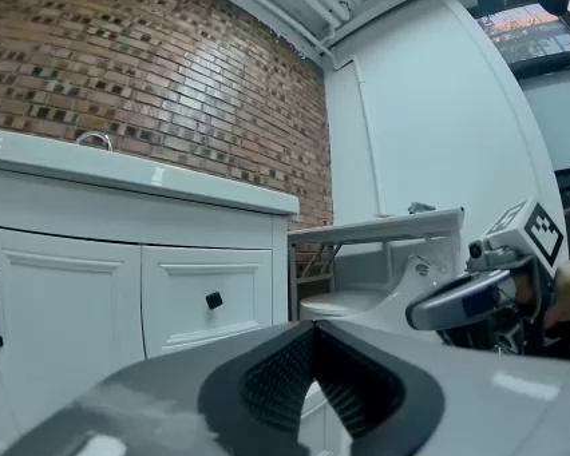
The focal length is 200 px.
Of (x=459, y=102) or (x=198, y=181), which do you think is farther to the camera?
(x=459, y=102)

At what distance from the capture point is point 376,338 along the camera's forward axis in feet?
0.268

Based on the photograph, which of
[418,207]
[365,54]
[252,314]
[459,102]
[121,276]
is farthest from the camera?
[365,54]

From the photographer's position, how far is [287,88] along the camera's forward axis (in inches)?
48.71

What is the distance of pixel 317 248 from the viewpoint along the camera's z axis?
1.221m

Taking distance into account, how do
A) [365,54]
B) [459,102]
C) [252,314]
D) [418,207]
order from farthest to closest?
[365,54] → [459,102] → [418,207] → [252,314]

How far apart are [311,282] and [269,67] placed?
4.735 feet

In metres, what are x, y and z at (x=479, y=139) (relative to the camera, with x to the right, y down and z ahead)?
(1.028, -0.460, 0.734)

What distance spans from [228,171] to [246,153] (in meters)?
0.160

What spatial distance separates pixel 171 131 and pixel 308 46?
1.576 m

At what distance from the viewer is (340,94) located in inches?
55.52

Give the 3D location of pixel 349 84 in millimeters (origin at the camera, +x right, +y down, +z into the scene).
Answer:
(507, -1156, 1349)

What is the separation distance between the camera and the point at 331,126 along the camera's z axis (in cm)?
146.8

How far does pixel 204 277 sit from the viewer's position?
0.404 meters

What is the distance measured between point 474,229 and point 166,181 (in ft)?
4.094

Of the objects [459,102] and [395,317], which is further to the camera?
[459,102]

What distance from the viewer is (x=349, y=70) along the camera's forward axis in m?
1.347

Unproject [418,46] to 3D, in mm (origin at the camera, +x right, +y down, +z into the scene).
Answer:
(921, -1290, 927)

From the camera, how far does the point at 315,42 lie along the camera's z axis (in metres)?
1.338

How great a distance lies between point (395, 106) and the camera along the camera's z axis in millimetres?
1084

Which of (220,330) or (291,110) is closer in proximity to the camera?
(220,330)

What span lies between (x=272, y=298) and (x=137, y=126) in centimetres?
85.0

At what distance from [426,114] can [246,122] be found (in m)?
1.075
